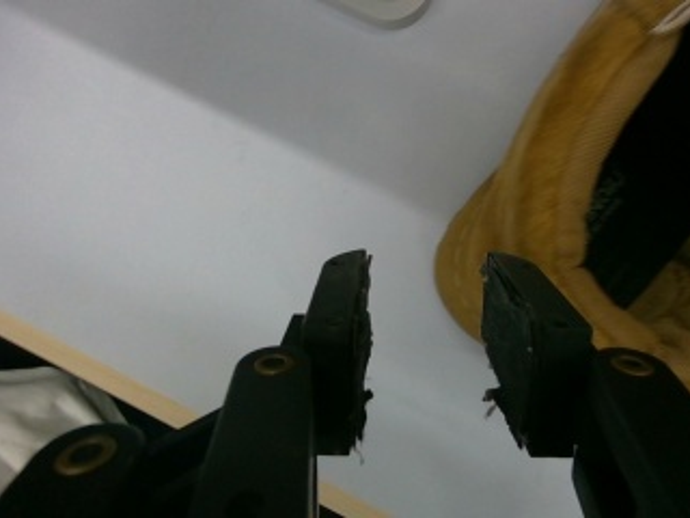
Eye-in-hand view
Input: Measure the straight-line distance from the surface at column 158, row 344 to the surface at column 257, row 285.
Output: approx 69 millimetres
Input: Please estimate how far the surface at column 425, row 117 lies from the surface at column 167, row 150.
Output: Best guess: 145 millimetres.
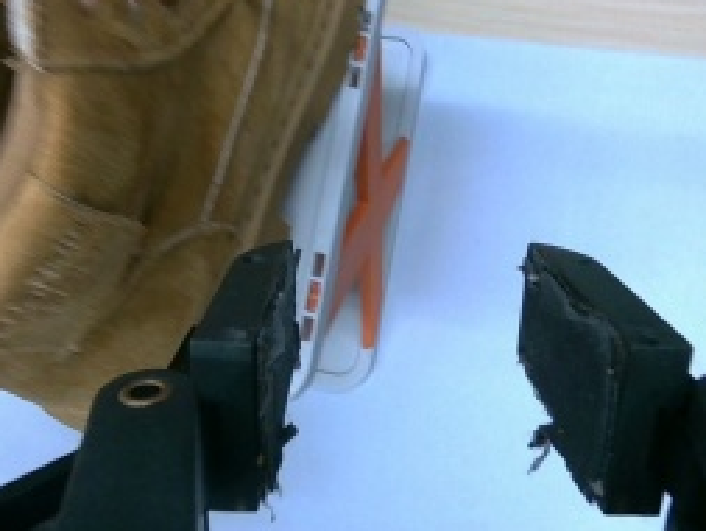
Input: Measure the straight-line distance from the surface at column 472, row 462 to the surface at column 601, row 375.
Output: approx 338 millimetres
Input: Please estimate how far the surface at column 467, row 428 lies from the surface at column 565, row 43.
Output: Best guess: 275 millimetres.
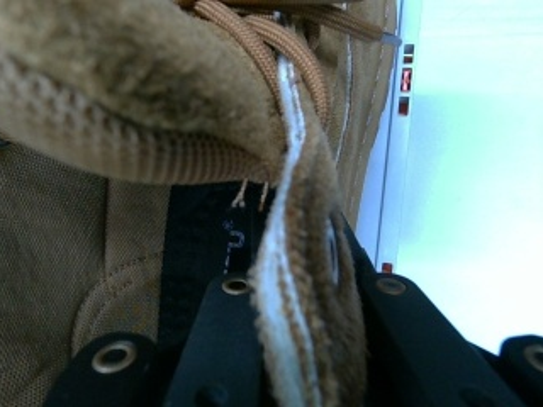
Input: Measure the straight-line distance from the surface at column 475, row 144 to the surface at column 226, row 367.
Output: approx 340 millimetres
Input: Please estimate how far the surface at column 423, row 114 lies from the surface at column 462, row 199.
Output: Best guess: 84 millimetres.
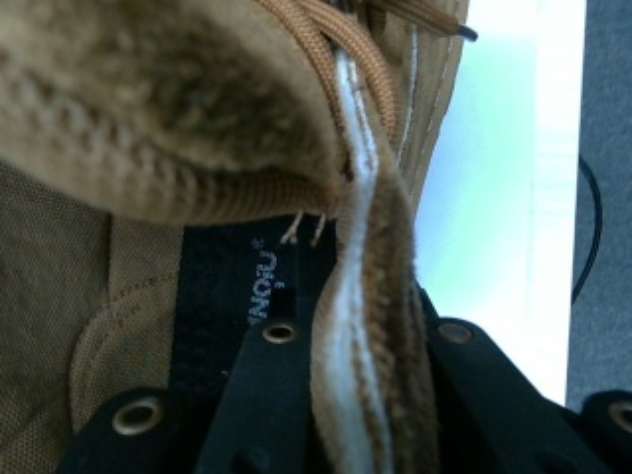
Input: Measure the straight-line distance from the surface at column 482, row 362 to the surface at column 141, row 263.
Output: approx 133 millimetres
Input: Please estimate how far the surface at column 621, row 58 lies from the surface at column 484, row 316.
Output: Best guess: 818 millimetres.
